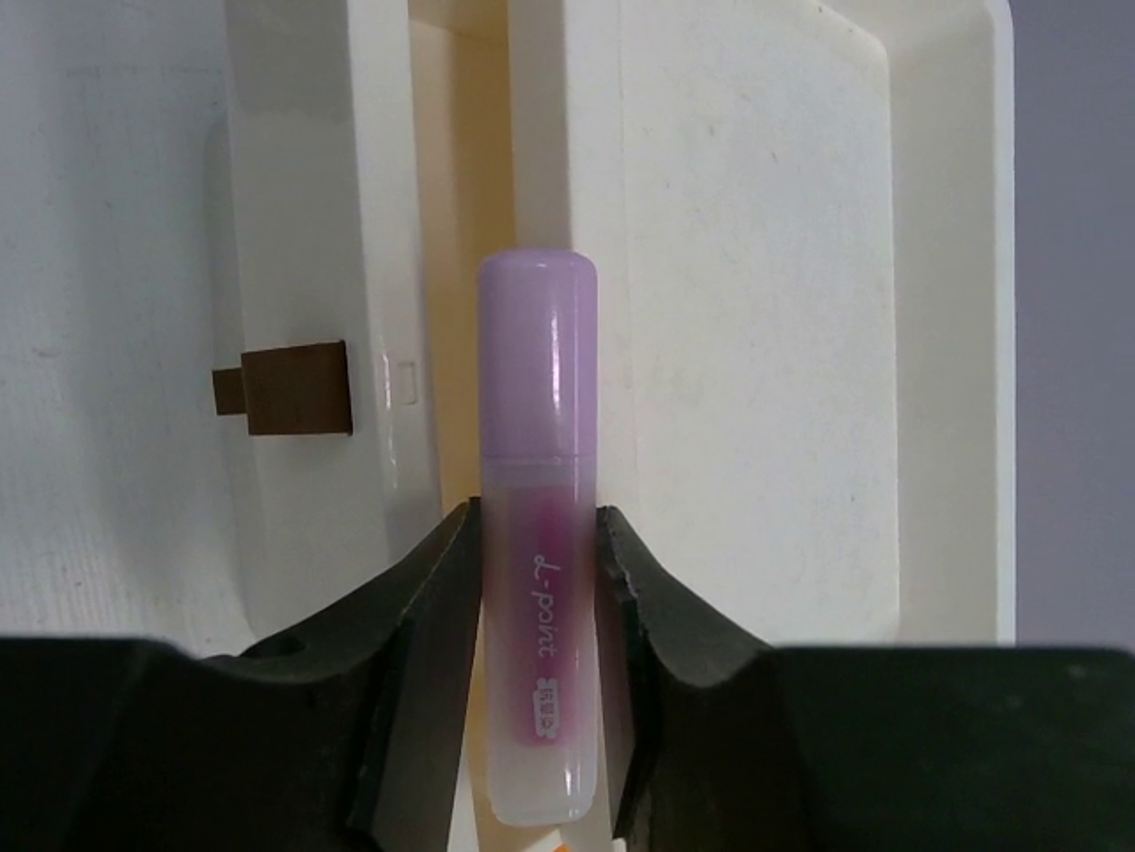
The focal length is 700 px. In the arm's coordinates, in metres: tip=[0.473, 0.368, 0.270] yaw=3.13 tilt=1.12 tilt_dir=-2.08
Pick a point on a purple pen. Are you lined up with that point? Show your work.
Purple pen: at (538, 357)
Going straight down, the gripper lands at: (189, 479)
Gap right in the picture ~ -0.012 m (measured parallel to the ground, though from here the point appears right of the landing spot)
Gap up in the picture ~ 0.032 m
Picture right, in the arm's axes = (cos(yaw), sin(yaw)) = (cos(3.13), sin(3.13)) = (-1.000, 0.012)
Picture up, in the arm's axes = (-sin(yaw), cos(yaw)) = (-0.012, -1.000)
Move = gap right * picture right + gap up * picture up = -0.012 * (-1.000, 0.012) + 0.032 * (-0.012, -1.000) = (0.012, -0.032) m
Goal = tip + move = (0.473, 0.368) + (0.012, -0.032) = (0.485, 0.336) m
Length of the move = sqrt(0.012**2 + (-0.032)**2) = 0.034 m
Lined up (within 0.02 m)? 0.034 >= 0.02, so no
